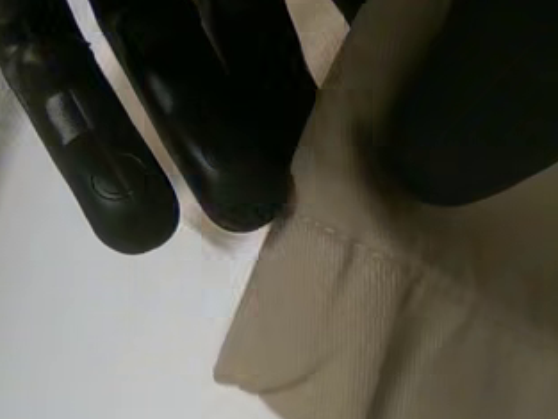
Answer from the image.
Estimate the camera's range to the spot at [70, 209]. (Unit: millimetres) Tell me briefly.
From where the picture was taken, the spot at [70, 209] is about 629 mm away.
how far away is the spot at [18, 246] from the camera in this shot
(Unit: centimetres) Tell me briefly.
The spot at [18, 246] is at a depth of 67.9 cm.
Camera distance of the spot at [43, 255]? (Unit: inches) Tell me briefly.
In this image, the depth of the spot at [43, 255] is roughly 25.3 in.
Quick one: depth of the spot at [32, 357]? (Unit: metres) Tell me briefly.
Looking through the camera, the spot at [32, 357] is about 0.596 m away.
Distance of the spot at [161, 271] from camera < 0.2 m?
No.
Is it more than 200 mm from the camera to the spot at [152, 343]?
Yes.
